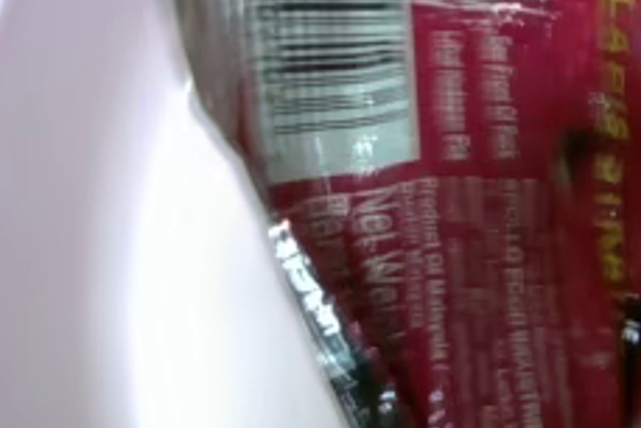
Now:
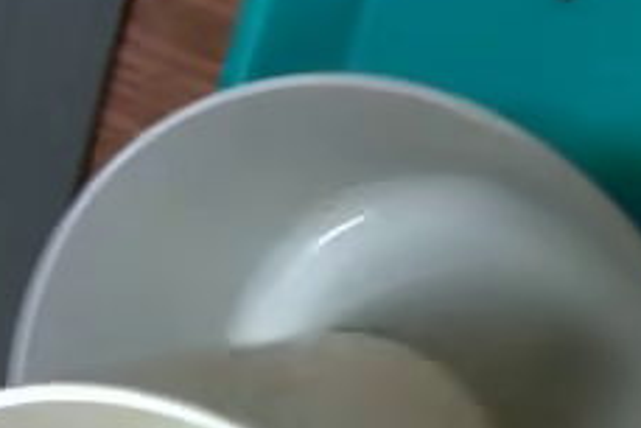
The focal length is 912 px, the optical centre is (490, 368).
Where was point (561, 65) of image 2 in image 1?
out of view
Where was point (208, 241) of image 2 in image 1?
out of view
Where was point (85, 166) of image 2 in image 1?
out of view
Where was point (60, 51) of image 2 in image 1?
out of view
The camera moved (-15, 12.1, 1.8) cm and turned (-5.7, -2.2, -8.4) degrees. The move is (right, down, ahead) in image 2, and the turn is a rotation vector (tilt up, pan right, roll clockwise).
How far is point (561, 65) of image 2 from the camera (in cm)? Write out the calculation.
Same point in image 1: out of view, so can't triangulate
Depth ≈ 15.9 cm
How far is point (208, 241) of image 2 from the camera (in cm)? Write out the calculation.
Same point in image 1: out of view, so can't triangulate
Depth ≈ 15.9 cm
